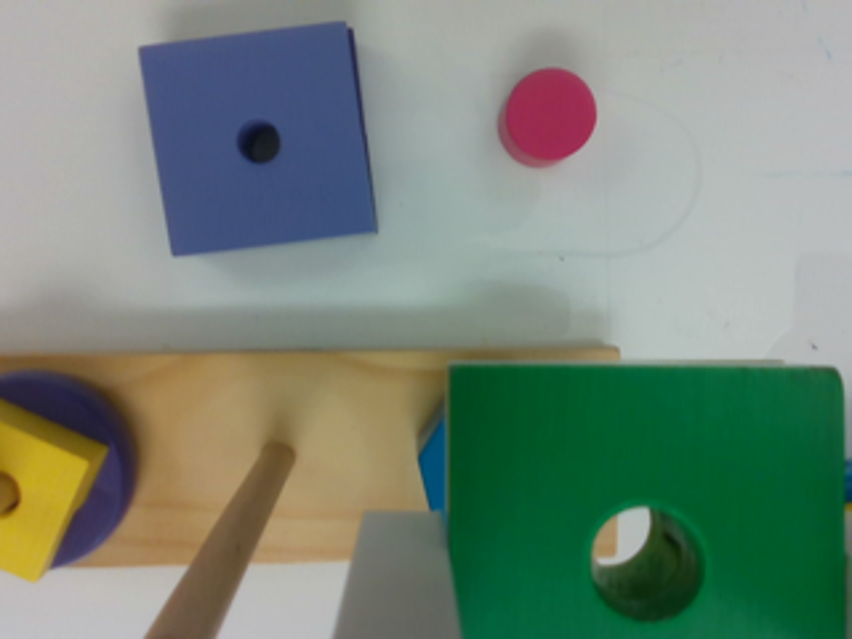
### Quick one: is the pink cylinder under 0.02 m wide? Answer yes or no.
No

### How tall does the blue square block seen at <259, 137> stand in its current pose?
0.028 m

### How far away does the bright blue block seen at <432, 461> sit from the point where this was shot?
0.303 m

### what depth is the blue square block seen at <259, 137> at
0.332 m

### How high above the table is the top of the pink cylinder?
0.027 m

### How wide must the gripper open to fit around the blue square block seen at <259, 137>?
0.078 m

